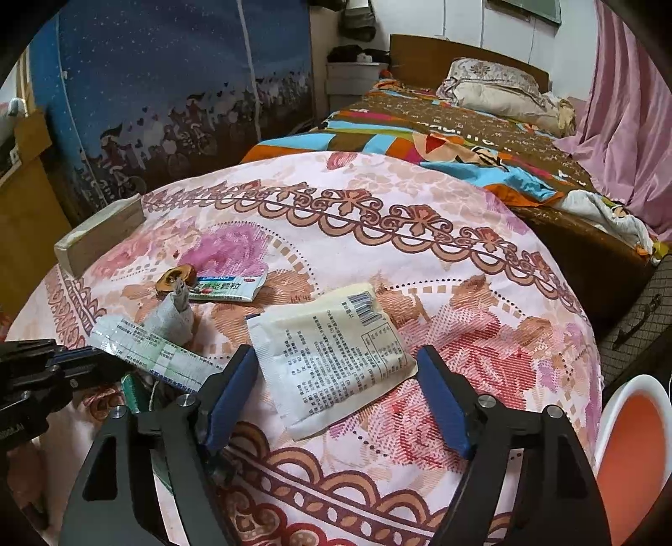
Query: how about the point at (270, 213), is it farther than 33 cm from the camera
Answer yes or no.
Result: no
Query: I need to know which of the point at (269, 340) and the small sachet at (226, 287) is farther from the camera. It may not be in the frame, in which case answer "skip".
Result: small sachet at (226, 287)
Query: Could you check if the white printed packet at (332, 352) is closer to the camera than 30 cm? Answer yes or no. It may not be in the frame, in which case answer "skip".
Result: yes
